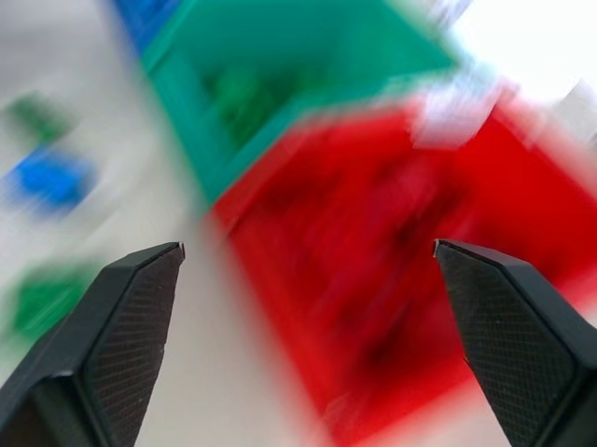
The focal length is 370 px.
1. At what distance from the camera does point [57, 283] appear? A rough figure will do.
17 centimetres
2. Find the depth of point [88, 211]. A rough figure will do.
21 centimetres
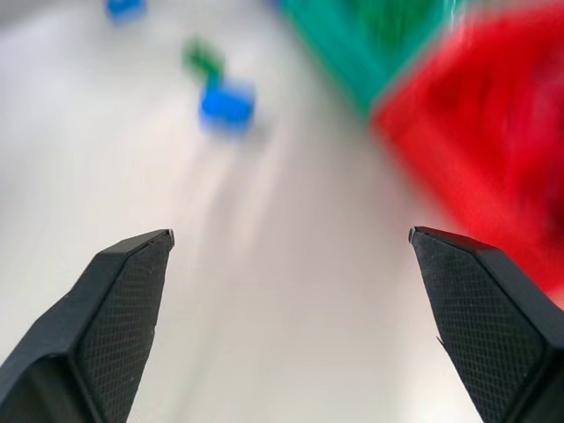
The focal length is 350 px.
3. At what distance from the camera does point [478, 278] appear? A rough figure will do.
7 centimetres
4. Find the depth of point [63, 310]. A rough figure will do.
6 centimetres
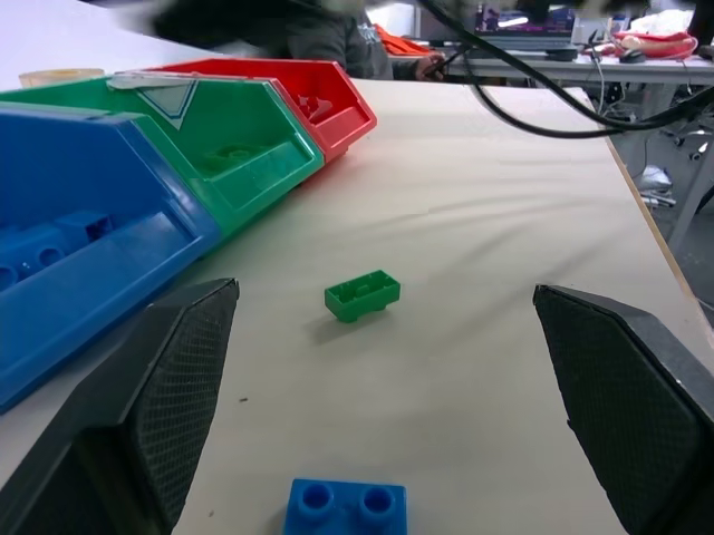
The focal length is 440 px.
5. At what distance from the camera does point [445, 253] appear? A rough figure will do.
25 centimetres
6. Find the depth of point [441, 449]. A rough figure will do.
14 centimetres
